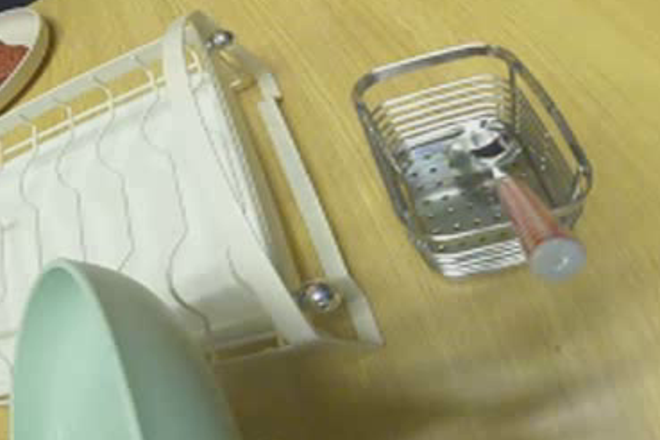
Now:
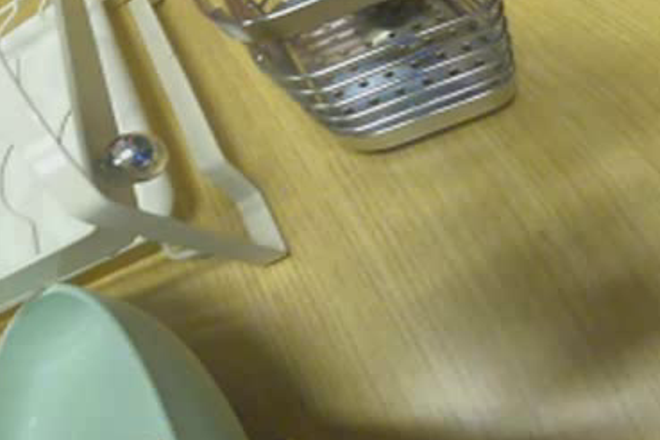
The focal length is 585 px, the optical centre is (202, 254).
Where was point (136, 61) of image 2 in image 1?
[266, 165]
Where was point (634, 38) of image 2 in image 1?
[657, 212]
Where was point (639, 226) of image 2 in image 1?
[628, 355]
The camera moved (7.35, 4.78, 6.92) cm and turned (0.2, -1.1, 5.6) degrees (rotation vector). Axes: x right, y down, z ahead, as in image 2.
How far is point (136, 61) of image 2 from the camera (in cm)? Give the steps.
Match in image 1: (266, 165)
Lens distortion: too large to triangulate
Depth ≈ 30.6 cm
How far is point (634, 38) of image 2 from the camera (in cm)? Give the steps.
Match in image 1: (657, 212)
Lens distortion: too large to triangulate
Depth ≈ 16.6 cm
